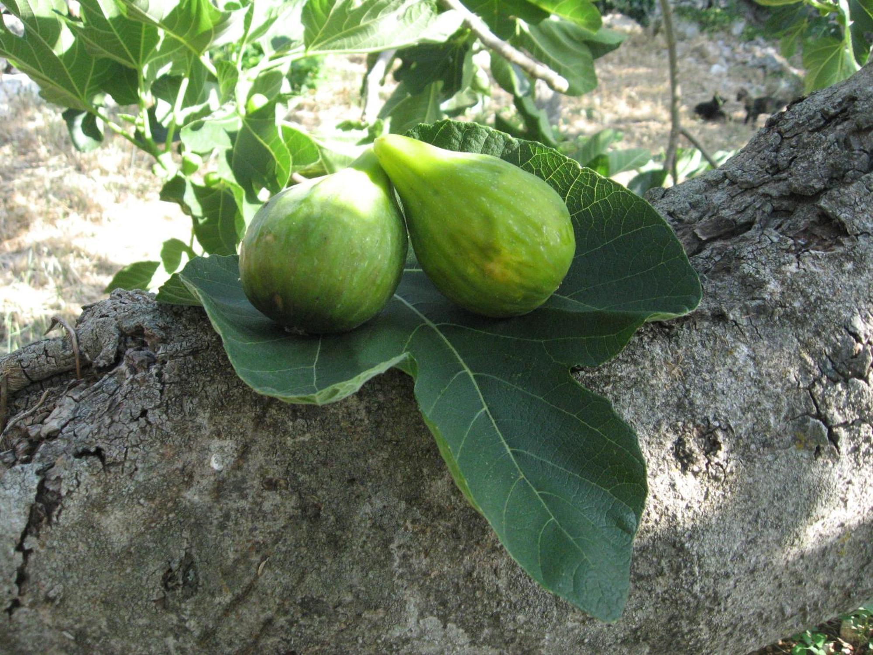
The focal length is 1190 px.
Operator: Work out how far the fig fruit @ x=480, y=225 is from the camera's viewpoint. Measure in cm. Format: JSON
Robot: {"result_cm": 34.7}
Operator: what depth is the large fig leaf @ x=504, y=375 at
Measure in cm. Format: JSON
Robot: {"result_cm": 36.2}
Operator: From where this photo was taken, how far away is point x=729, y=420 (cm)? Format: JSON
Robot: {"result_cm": 37.7}
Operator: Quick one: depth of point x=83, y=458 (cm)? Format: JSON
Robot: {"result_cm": 35.5}
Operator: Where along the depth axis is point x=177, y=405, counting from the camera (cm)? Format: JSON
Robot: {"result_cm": 36.3}
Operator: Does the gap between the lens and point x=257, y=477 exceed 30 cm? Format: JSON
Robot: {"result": true}
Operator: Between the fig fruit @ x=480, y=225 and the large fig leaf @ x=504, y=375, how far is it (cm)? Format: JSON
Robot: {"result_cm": 4.7}
